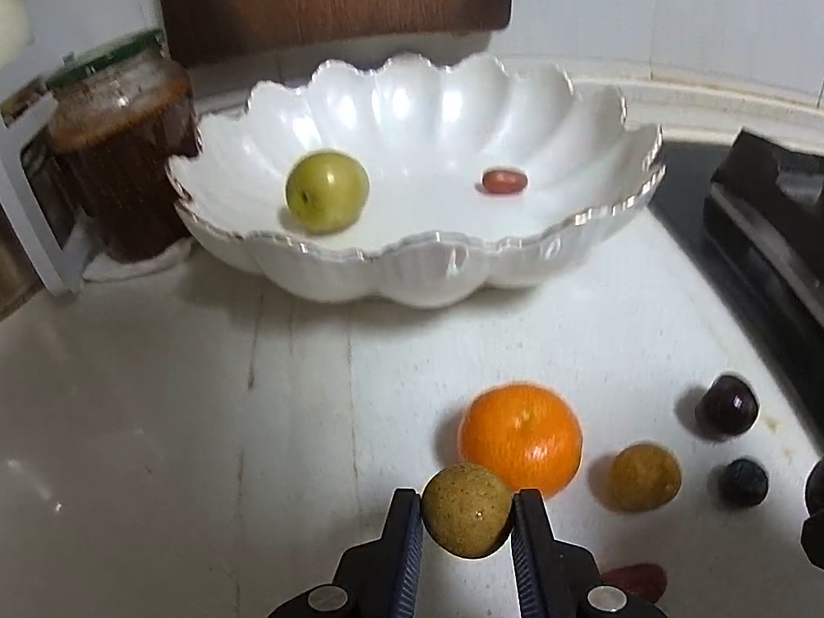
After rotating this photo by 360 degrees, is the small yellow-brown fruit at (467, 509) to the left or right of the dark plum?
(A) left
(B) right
A
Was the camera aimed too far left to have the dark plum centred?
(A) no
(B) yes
B
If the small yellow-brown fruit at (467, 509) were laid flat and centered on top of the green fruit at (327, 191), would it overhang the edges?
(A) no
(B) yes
A
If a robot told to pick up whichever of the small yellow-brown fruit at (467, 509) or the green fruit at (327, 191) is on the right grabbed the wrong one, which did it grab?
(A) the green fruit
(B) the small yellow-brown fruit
A
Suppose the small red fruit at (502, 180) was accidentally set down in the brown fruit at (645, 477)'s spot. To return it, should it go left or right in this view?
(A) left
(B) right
A
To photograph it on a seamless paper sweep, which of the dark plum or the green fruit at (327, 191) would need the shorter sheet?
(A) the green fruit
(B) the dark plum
B
